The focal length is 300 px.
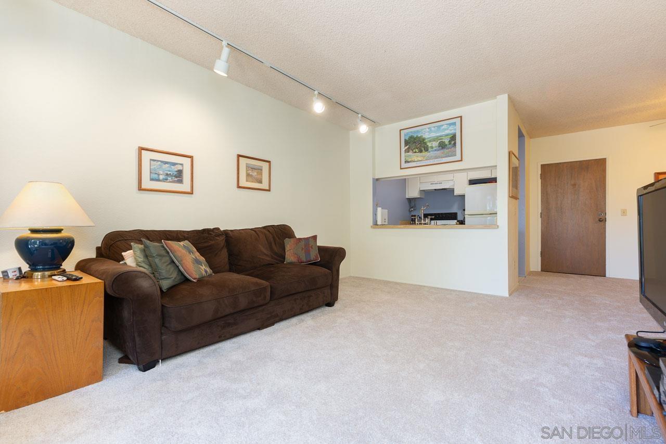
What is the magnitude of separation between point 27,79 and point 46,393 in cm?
211

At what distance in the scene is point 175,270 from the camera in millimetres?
2299

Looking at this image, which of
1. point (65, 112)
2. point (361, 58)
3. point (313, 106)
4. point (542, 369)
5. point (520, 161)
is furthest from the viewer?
point (520, 161)

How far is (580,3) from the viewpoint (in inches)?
86.2

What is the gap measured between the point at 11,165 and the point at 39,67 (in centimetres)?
75

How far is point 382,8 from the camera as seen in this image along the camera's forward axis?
88.9 inches

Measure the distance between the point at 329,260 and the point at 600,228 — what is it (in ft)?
16.4

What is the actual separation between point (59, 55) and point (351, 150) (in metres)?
3.86

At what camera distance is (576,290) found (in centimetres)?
409

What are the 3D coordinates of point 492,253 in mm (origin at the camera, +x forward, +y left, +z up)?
(3865, -2055, -402)

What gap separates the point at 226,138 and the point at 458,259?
3.36 meters

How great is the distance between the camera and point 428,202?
6.74 m

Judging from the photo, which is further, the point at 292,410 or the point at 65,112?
the point at 65,112

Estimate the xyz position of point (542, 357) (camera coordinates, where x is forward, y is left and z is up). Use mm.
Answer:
(2025, -1414, -917)

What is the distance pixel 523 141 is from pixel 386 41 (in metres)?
3.75

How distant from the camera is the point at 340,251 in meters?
3.35

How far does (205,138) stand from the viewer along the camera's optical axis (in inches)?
126

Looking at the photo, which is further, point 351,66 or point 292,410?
point 351,66

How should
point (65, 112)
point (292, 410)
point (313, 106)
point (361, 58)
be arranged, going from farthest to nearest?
point (313, 106)
point (361, 58)
point (65, 112)
point (292, 410)

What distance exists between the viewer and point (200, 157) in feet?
10.4

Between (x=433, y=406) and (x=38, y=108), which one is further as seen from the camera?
(x=38, y=108)

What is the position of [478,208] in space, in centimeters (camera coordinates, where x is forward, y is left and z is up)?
(461, -223, 21)

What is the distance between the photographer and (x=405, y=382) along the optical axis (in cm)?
172
